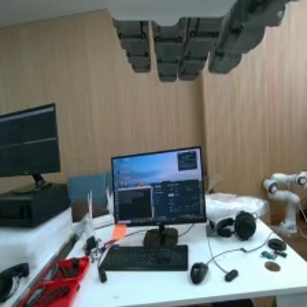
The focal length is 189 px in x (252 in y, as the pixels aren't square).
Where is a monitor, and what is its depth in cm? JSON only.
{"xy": [159, 188], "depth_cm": 109.3}
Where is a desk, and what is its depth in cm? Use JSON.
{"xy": [225, 281], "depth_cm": 76.9}
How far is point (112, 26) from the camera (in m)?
2.774
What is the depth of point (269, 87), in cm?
255.4
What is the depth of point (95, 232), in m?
1.311
